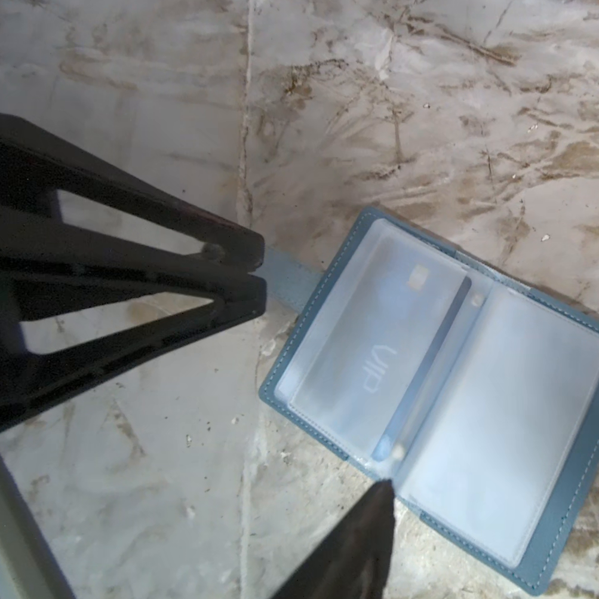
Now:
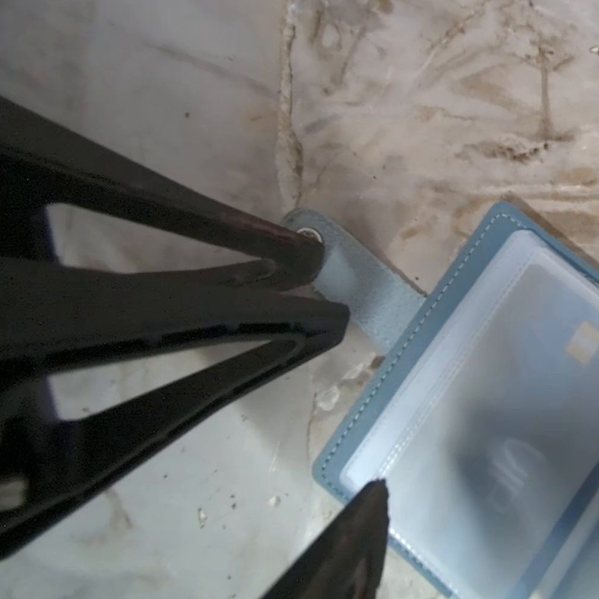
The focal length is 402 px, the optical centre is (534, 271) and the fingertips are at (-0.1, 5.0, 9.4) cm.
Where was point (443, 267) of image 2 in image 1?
[335, 251]
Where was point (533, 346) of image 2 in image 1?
[387, 286]
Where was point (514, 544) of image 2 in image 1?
[380, 411]
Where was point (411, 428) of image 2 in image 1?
[316, 352]
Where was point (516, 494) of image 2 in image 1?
[380, 379]
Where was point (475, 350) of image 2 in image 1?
[353, 296]
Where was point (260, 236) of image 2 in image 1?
[206, 222]
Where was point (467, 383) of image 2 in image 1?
[349, 317]
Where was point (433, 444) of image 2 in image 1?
[329, 358]
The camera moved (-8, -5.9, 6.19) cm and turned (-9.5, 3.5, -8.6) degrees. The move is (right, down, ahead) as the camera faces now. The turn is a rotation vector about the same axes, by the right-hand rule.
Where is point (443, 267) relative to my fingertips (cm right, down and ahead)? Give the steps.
Match in image 1: (335, 251)
Lens distortion: small
With the camera's turn undone = (335, 251) rotated by (9.5, -3.5, 8.6) degrees = (308, 148)
Shift in x = 308 - 443 = -135 px
Pixels from centre = 308 - 534 = -226 px
Depth = (focal length · move right - pixels from centre · move ahead) / shift = (402 · (-8) - (-226) · 6.19) / (-135) = (-3216 - (-1398.94)) / (-135) = -1817.06 / (-135) = 13.5 cm
Right of the camera = (x - centre x) · depth / focal length = (443 - 534) · 13.5 / 402 = -3.1 cm
Down from the camera = (y - centre y) · depth / focal length = (267 - 271) · 13.5 / 402 = -0.1 cm
From the fingertips = (right, down, depth) - fingertips = (-3.1, -0.1, 13.5) - (-0.1, 5.0, 9.4) = (-3.0, -5.1, 4.1) cm
If I closed now, would that point be between the fingertips? no
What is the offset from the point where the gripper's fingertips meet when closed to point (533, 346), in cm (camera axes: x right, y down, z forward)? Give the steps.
Match in image 1: (387, 286)
Lens distortion: small
With the camera's turn undone = (387, 286) rotated by (9.5, -3.5, 8.6) degrees = (361, 194)
Shift in x = 361 - 533 = -172 px
Pixels from centre = 361 - 534 = -173 px
Depth = (focal length · move right - pixels from centre · move ahead) / shift = (402 · (-8) - (-173) · 6.19) / (-172) = (-3216 - (-1070.87)) / (-172) = -2145.13 / (-172) = 12.5 cm
Right of the camera = (x - centre x) · depth / focal length = (533 - 534) · 12.5 / 402 = 0.0 cm
Down from the camera = (y - centre y) · depth / focal length = (346 - 271) · 12.5 / 402 = 2.3 cm
From the fingertips = (right, down, depth) - fingertips = (0.0, 2.3, 12.5) - (-0.1, 5.0, 9.4) = (0.1, -2.7, 3.1) cm
If I closed now, would that point be between the fingertips? no
